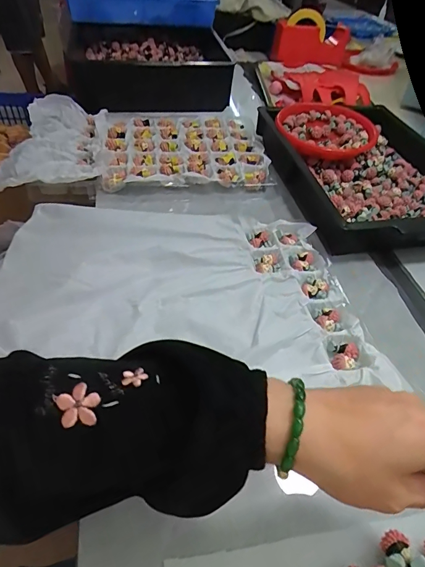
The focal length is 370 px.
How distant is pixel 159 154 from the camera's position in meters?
0.654

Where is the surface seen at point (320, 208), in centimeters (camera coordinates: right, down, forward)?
(15.2, -10.5, 52.4)

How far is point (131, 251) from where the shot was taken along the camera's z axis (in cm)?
44.7

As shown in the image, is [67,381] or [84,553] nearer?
[67,381]

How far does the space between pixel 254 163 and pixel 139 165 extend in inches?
7.78

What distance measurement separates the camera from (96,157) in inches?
23.23

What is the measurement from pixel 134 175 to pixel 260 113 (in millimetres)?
310

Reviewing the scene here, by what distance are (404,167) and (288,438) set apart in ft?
2.118

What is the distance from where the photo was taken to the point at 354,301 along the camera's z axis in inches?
18.55

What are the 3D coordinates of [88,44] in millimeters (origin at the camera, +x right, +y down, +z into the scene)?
(-342, -655, 1023)

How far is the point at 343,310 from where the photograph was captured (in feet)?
1.399

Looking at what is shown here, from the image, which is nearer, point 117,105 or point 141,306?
point 141,306

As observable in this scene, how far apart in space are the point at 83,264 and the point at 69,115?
0.431 meters

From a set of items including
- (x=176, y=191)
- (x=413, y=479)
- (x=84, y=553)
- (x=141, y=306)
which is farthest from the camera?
(x=176, y=191)

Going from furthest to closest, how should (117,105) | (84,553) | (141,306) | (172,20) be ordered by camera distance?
(172,20)
(117,105)
(141,306)
(84,553)

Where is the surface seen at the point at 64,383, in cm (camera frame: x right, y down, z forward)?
(-8.7, 5.9, 22.0)

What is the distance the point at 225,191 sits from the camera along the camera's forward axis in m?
0.620

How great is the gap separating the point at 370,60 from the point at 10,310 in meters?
1.237

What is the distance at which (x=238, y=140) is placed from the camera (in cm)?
70.0

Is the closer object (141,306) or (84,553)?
(84,553)

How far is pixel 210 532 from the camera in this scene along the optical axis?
0.942ft

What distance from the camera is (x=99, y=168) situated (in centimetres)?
57.9

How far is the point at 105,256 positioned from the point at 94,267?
2.0cm
